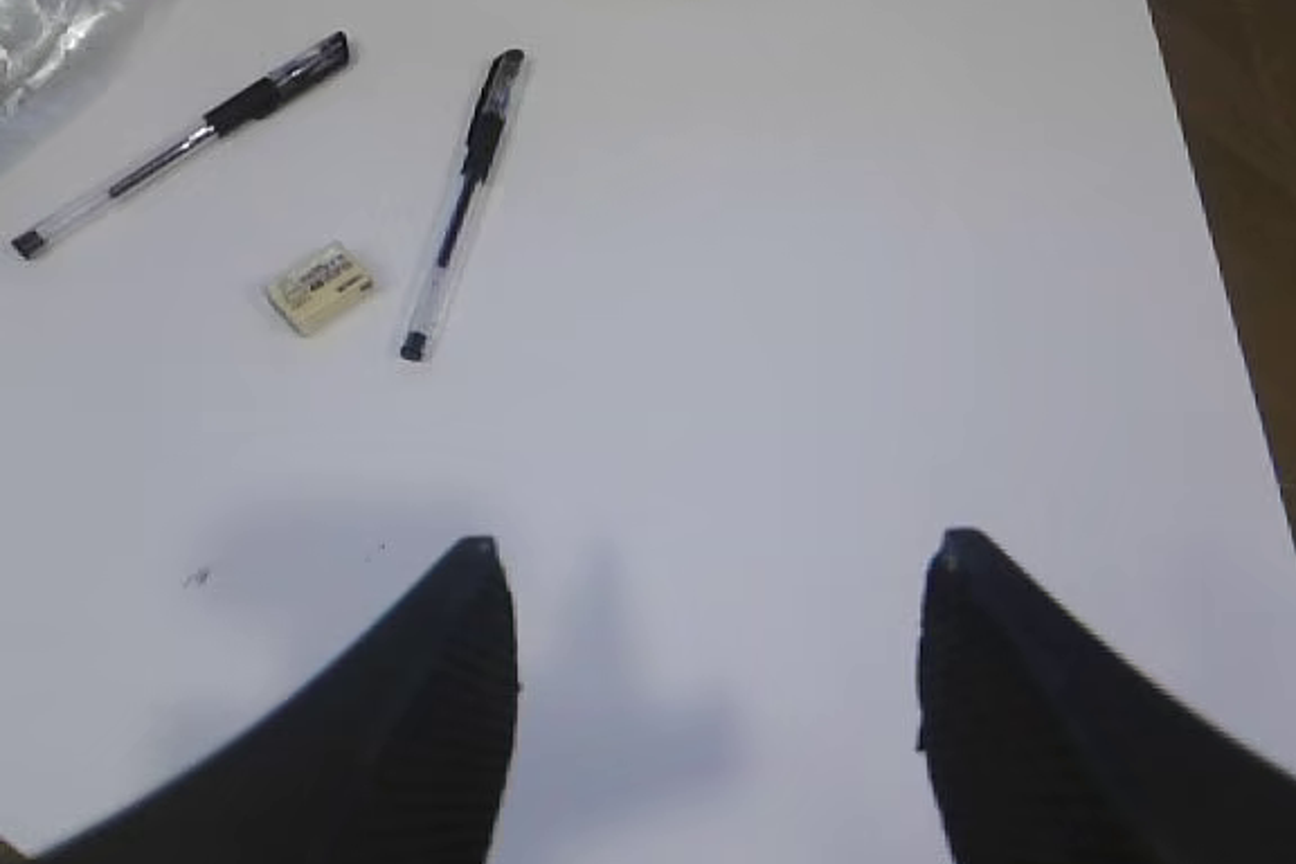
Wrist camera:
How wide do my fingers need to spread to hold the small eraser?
My estimate is 2.3 centimeters.
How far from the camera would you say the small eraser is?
It's about 40.5 centimeters away.
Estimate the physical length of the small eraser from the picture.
3.2 centimeters end to end.
